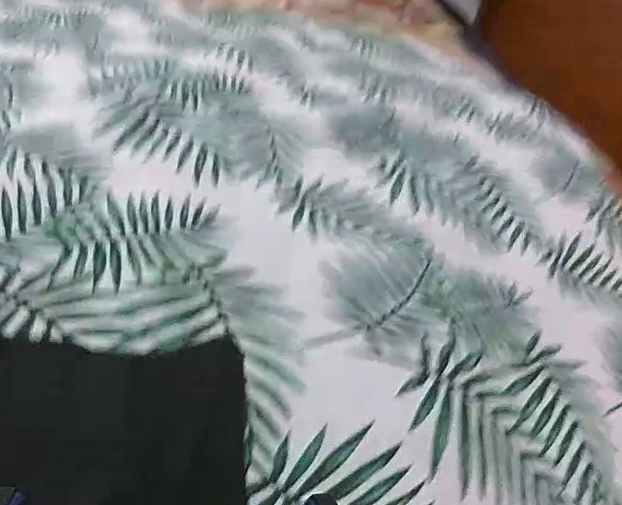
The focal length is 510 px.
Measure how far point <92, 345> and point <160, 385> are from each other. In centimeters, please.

That's roughly 3.5cm.

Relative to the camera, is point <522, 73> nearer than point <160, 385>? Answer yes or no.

No

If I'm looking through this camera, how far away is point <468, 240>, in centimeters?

Roughly 35.0cm.

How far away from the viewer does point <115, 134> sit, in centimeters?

It's about 32.6cm away.

